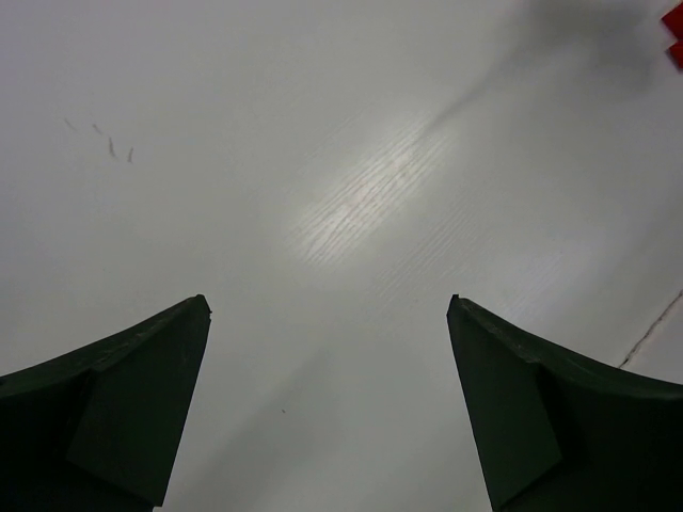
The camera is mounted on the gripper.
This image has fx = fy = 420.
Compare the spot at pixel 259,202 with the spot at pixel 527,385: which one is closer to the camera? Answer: The spot at pixel 527,385.
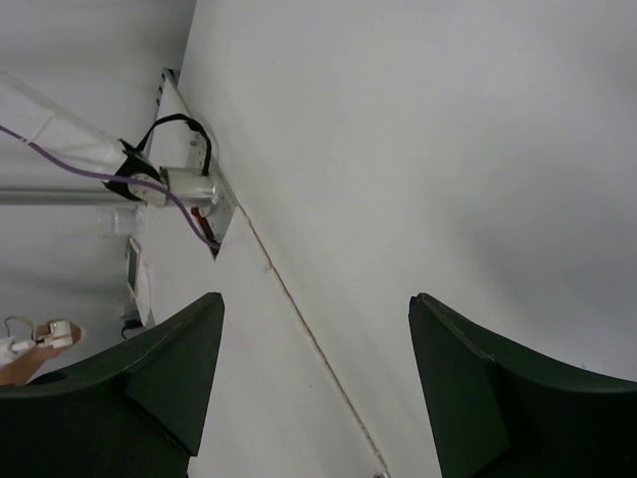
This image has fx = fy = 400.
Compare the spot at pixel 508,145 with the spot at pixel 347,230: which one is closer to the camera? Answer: The spot at pixel 508,145.
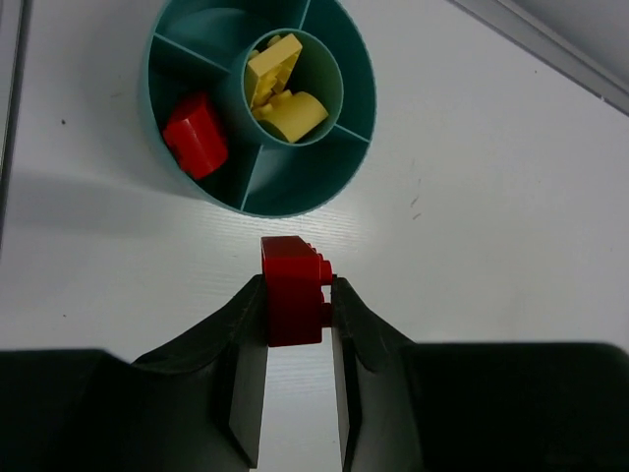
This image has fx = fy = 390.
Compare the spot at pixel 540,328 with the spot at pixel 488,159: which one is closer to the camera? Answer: The spot at pixel 488,159.
